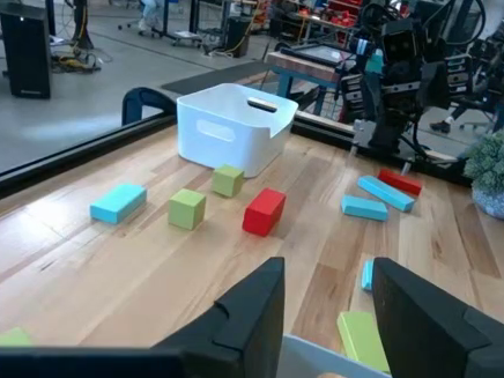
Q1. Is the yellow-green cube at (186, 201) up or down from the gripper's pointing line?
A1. down

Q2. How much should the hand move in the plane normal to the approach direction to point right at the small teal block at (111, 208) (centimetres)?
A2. 19.9 cm left, 6.8 cm down

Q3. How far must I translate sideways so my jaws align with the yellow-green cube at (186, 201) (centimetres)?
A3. 12.9 cm left

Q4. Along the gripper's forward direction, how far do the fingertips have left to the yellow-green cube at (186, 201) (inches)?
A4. ~10.6 in

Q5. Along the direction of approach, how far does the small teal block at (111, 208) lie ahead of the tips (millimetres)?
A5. ~252 mm

